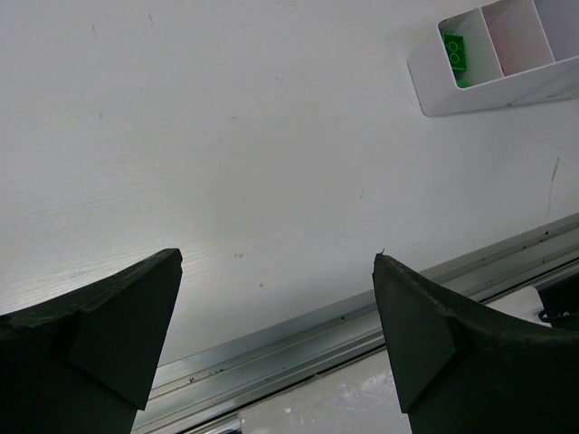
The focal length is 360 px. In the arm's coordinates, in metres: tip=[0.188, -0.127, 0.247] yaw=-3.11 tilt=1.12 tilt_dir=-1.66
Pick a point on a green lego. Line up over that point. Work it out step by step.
Green lego: at (455, 47)
Where the gripper would land: (228, 284)
Error right in the image ≈ 0.264 m
Error up in the image ≈ 0.297 m
Image right, in the arm's axes = (cos(yaw), sin(yaw)) = (cos(-3.11), sin(-3.11)) = (-1.000, -0.032)
Image up, in the arm's axes = (-sin(yaw), cos(yaw)) = (0.032, -1.000)
Move = error right × image right + error up × image up = 0.264 × (-1.000, -0.032) + 0.297 × (0.032, -1.000) = (-0.254, -0.305) m
New position = tip + move = (0.188, -0.127) + (-0.254, -0.305) = (-0.066, -0.432) m
Length of the move = √((-0.254)² + (-0.305)²) = 0.397 m
Lined up already (within 0.02 m)? 0.397 ≥ 0.02, so no
